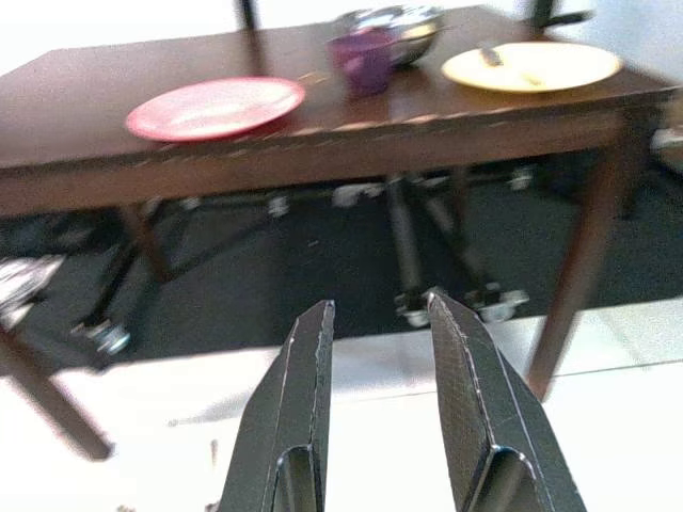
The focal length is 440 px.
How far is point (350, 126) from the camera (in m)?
0.494
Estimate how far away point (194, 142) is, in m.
0.494
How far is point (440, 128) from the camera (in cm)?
49.8
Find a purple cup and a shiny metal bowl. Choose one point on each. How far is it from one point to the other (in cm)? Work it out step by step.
Purple cup: at (368, 69), depth ≈ 55.3 cm
Shiny metal bowl: at (413, 26), depth ≈ 63.0 cm
Gap across the image ≈ 11.9 cm
Depth gap = 63.0 − 55.3 = 7.7 cm
Total distance = √(gap across the image² + depth gap²) = √(11.9² + 7.7²) = 14.2 cm
